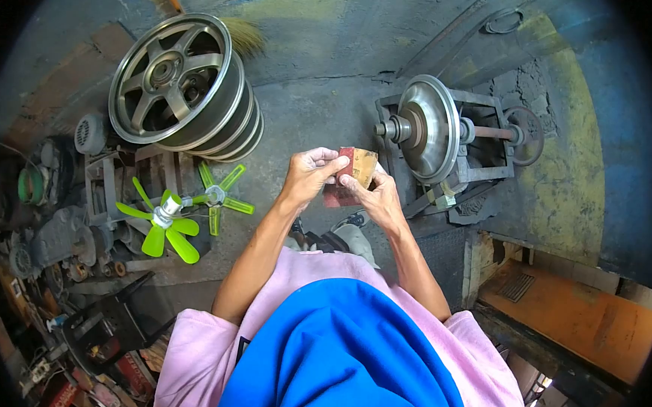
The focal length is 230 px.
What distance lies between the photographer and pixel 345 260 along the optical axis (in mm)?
455

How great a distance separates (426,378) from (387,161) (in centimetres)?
136.7

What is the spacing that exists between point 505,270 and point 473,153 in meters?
1.089

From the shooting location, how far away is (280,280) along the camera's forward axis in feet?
1.204

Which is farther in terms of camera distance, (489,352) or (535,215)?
(535,215)

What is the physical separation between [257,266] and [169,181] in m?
0.920

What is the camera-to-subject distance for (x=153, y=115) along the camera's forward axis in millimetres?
637

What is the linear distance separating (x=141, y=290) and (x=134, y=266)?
2.239 feet

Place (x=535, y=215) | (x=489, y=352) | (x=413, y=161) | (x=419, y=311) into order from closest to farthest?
(x=489, y=352) → (x=419, y=311) → (x=413, y=161) → (x=535, y=215)

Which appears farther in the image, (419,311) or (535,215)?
(535,215)

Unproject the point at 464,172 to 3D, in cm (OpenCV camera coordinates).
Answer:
(52.1, -12.1, 75.3)

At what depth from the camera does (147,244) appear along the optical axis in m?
0.567

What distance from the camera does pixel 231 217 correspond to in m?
1.301

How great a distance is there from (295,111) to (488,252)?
182.8 cm

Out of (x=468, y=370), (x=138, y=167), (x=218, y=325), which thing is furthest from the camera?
(x=138, y=167)

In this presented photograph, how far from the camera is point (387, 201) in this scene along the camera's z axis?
391mm

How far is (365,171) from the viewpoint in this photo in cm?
40.9

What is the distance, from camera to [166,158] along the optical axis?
933 mm

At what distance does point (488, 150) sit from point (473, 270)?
0.920 m

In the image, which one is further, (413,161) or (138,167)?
(138,167)

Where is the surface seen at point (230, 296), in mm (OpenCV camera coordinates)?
(-155, 150, 329)

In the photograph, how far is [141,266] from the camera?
2.949 feet

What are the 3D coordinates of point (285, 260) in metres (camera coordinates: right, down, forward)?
(-0.081, 0.113, 0.444)
